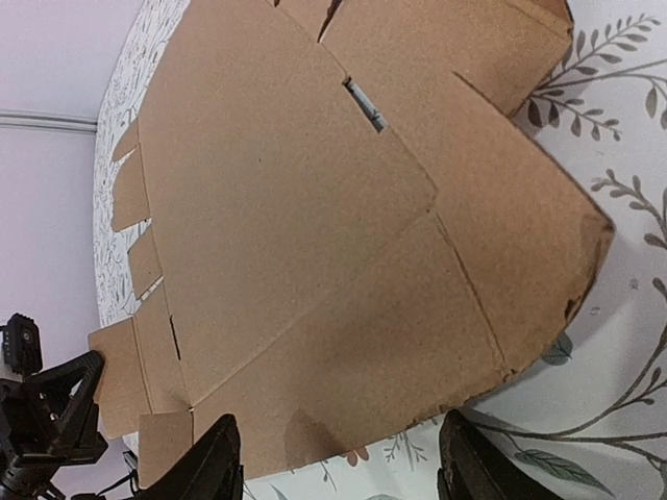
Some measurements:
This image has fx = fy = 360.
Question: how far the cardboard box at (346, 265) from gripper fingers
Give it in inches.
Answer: Approximately 2.0 inches

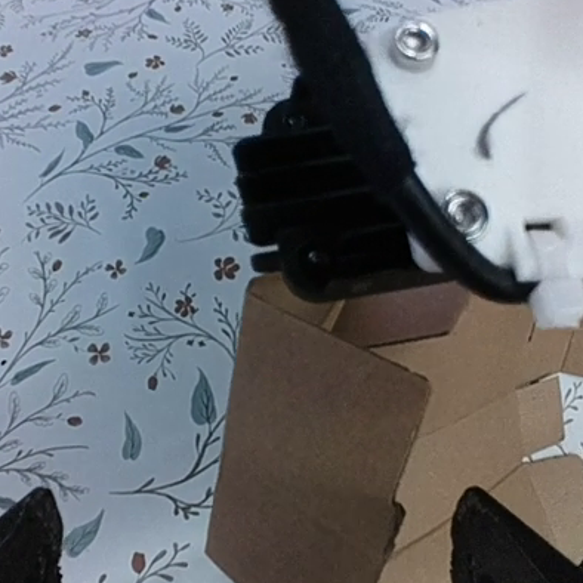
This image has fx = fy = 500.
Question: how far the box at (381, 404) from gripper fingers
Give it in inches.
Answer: Approximately 1.4 inches

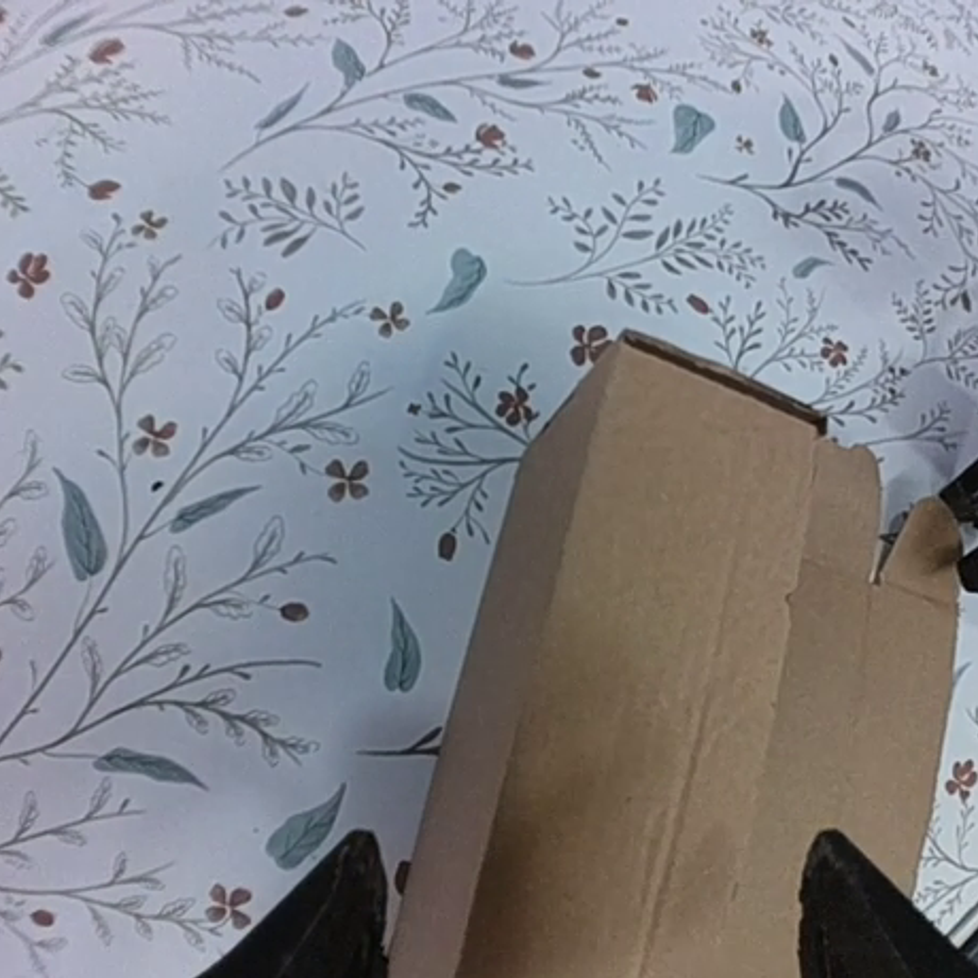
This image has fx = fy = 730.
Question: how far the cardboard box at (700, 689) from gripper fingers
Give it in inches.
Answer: Approximately 1.9 inches

